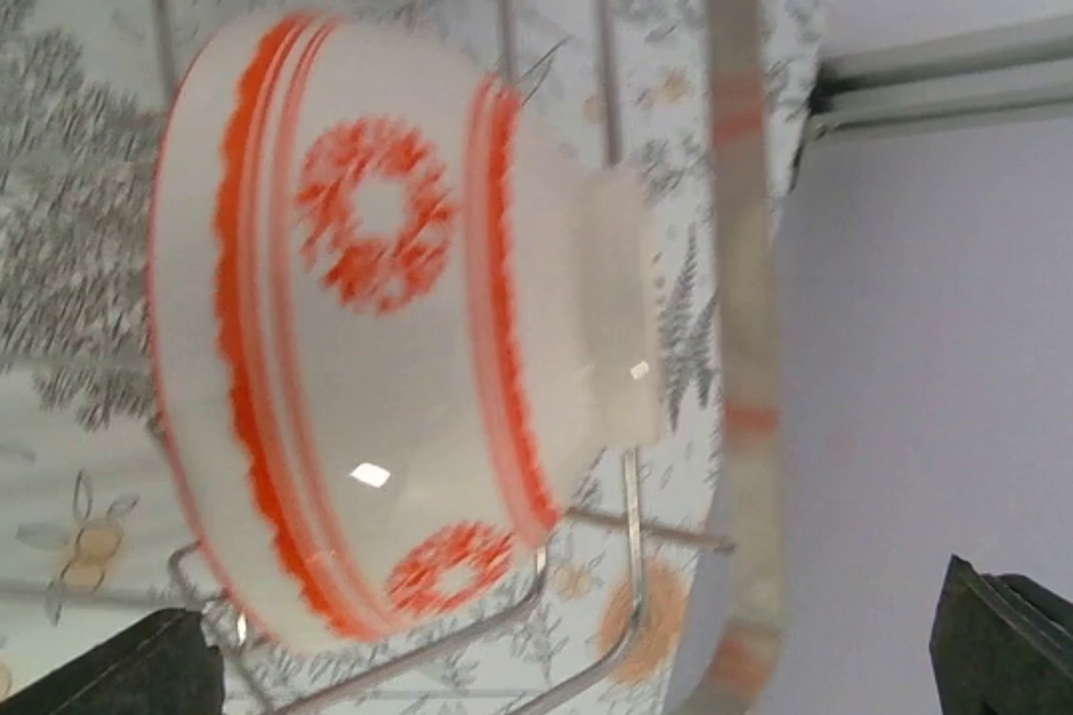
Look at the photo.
[request] Is it true that the part of the rack at column 732, row 680 is anywhere but the right half of the image?
[reply] no
[request] Measuring x from the photo's centre, increasing to the right, is the rack at column 732, row 680's horizontal error negative or positive?
[reply] positive
